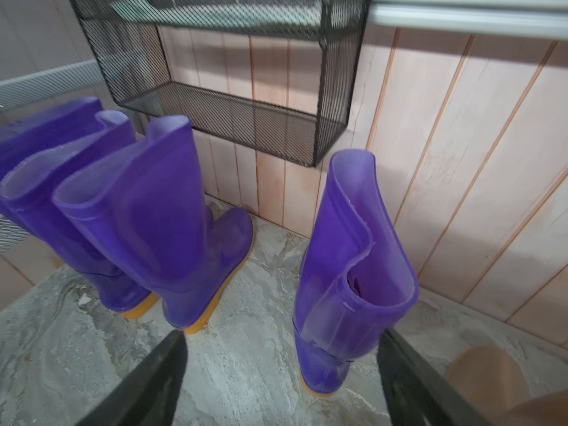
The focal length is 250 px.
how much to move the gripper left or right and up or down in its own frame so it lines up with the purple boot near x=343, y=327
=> right: 40 mm and down: 59 mm
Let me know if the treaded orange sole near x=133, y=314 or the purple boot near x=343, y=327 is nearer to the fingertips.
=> the purple boot
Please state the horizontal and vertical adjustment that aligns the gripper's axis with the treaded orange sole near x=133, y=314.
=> left: 243 mm and down: 235 mm
